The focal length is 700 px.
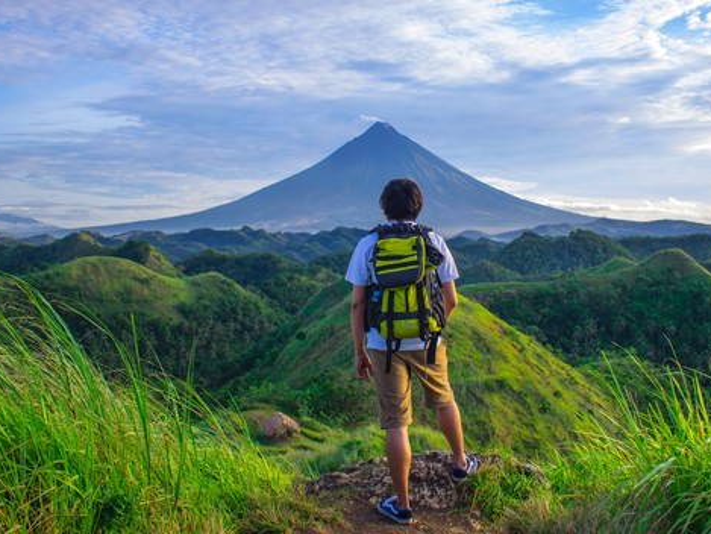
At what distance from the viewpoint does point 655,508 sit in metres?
2.72

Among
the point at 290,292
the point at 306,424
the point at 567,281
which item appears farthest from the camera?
the point at 290,292

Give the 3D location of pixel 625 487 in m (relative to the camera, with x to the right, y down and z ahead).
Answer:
(1.20, 0.98, 3.04)

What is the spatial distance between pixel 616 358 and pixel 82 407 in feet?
89.1

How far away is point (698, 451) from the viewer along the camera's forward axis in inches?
117

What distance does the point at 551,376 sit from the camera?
23.4 metres

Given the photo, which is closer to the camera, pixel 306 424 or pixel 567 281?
pixel 306 424

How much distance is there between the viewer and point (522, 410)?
1912 cm

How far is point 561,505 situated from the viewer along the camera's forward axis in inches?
132

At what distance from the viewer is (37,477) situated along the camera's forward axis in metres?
2.72

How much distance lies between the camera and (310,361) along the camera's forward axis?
2363 centimetres

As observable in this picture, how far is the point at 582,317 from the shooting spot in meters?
35.6

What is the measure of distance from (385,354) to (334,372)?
1526 cm

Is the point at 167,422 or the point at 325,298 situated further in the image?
the point at 325,298

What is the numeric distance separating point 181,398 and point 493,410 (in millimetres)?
15894

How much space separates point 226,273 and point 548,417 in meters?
54.2

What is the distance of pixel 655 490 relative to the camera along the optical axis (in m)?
3.00

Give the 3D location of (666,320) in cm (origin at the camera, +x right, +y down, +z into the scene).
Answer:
(1598, 277, 3526)

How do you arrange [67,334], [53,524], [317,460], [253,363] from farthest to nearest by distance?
1. [253,363]
2. [317,460]
3. [67,334]
4. [53,524]

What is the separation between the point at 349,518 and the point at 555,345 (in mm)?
32263

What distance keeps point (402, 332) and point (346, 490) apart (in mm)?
1033

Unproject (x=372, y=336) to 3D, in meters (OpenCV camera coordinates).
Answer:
(0.09, 0.37, 3.72)

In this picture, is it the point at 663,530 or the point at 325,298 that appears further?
the point at 325,298
